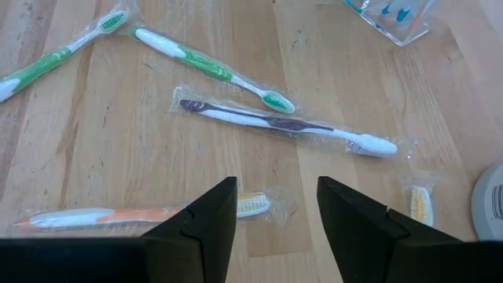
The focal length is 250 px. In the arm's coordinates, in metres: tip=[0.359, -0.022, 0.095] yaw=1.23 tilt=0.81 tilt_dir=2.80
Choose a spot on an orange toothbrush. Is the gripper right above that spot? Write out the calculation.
Orange toothbrush: at (118, 214)
Spot straight below the gripper: (267, 219)
Error right in the picture ≈ -0.111 m
Error up in the picture ≈ 0.003 m
Picture right, in the arm's axes = (cos(yaw), sin(yaw)) = (cos(1.23), sin(1.23)) = (0.334, 0.942)
Picture up, in the arm's axes = (-sin(yaw), cos(yaw)) = (-0.942, 0.334)
Move = error right × picture right + error up × picture up = -0.111 × (0.334, 0.942) + 0.003 × (-0.942, 0.334) = (-0.040, -0.104) m
New position = tip + move = (0.359, -0.022) + (-0.040, -0.104) = (0.319, -0.126) m
Distance to move = √((-0.040)² + (-0.104)²) = 0.111 m
Lined up (within 0.02 m)? 0.111 ≥ 0.02, so no
